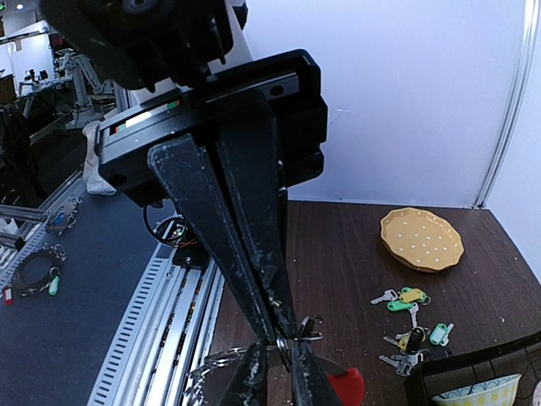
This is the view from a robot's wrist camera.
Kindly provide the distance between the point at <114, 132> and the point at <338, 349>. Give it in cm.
Close to 40.8cm.

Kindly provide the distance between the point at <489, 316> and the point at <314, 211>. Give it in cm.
Close to 44.8cm.

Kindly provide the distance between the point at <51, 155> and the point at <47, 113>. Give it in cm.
Close to 89.0cm.

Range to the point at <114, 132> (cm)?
10.4cm from the camera.

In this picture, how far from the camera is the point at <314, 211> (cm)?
The point at <314, 211> sits about 66.1cm away.

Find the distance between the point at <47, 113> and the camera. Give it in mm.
It's roughly 3003mm from the lens.

